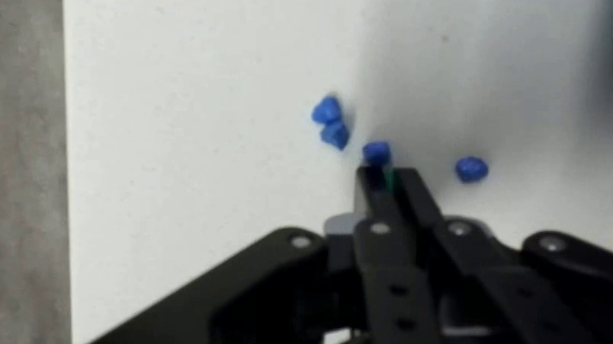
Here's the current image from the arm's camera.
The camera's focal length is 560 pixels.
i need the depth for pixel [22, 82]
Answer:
Pixel [22, 82] appears at a camera distance of 0.997 meters.
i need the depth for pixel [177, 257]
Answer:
Pixel [177, 257] appears at a camera distance of 0.180 meters.
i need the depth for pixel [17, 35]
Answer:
Pixel [17, 35] appears at a camera distance of 0.965 meters.
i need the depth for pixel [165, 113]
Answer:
Pixel [165, 113] appears at a camera distance of 0.161 meters.
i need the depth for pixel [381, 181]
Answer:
Pixel [381, 181] appears at a camera distance of 0.156 meters.
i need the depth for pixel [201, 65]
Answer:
Pixel [201, 65] appears at a camera distance of 0.156 meters.
